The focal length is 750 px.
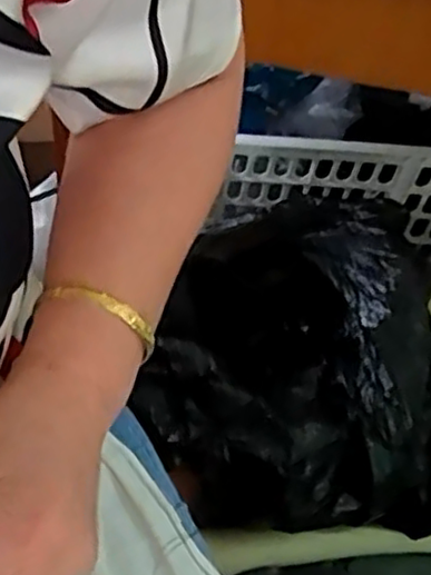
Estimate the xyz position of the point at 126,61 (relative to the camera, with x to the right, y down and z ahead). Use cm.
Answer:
(-3.9, -9.5, 33.5)

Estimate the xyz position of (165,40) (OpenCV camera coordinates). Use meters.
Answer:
(-0.022, -0.101, 0.330)

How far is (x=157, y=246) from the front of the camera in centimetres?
35.8

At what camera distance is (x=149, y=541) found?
42.8cm

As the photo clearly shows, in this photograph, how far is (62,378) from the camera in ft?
1.055

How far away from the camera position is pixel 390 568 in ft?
2.680

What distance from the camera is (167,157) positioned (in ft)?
1.193

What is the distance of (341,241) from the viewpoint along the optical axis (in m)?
0.789

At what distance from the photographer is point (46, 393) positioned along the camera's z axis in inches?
12.42

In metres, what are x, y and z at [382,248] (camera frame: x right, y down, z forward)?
(0.156, -0.033, 0.750)

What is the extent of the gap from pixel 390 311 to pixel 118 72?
0.441 m

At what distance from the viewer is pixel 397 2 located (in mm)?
603

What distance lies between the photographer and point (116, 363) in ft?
1.102
